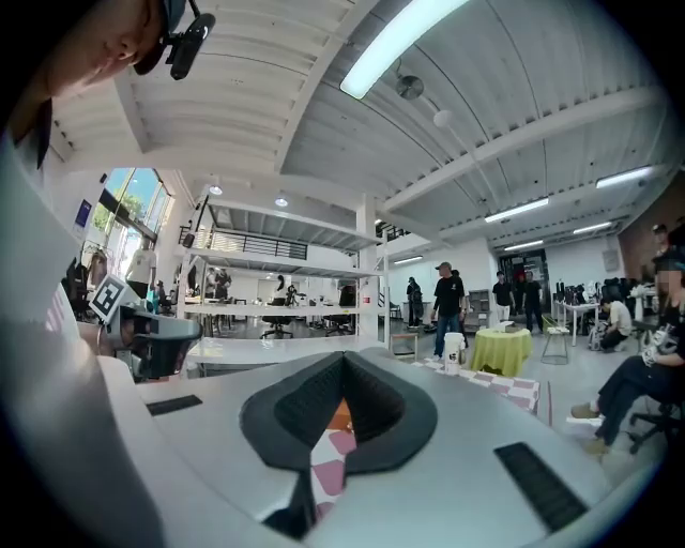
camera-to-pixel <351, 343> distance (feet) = 6.2
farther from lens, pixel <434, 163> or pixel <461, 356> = pixel <434, 163>
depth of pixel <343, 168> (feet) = 6.9
